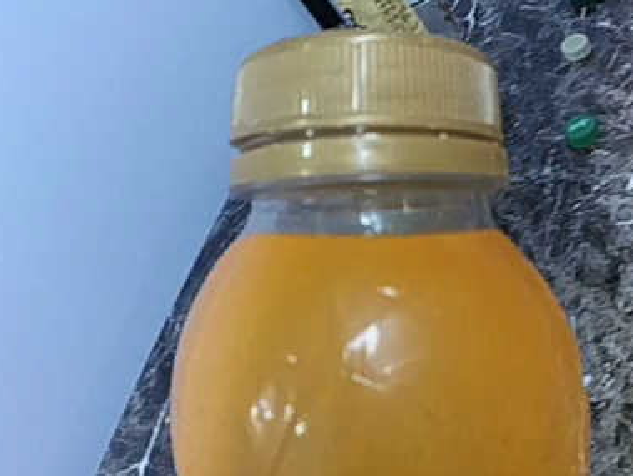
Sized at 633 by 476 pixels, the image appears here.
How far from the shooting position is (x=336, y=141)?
0.212 ft

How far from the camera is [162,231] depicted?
73.8cm

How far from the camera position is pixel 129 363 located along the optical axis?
0.68m

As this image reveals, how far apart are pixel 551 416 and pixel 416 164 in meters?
0.03

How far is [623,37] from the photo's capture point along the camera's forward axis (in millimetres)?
481

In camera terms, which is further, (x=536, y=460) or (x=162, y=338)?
(x=162, y=338)

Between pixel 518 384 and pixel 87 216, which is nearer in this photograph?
pixel 518 384

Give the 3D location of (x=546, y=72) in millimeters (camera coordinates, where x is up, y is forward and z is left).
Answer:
(165, 525, -230)

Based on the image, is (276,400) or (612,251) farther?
(612,251)

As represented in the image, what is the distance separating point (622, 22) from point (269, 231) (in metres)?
0.57

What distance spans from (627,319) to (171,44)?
68.4 cm

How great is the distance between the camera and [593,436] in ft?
0.99

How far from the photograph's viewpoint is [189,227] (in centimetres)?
77.0

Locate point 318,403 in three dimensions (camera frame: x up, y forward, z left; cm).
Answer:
(-1.7, 5.8, 0.0)

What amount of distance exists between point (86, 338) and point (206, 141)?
1.064ft

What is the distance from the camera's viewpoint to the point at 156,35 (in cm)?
75.0

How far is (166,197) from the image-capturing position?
2.451 feet

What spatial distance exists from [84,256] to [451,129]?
0.66 metres

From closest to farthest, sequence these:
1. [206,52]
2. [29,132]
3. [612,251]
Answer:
[612,251], [29,132], [206,52]

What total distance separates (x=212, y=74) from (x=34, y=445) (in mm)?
562

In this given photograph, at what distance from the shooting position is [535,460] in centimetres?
6.0

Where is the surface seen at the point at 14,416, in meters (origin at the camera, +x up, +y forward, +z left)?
(-0.203, 0.567, 0.343)

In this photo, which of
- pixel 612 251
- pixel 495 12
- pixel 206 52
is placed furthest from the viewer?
pixel 206 52
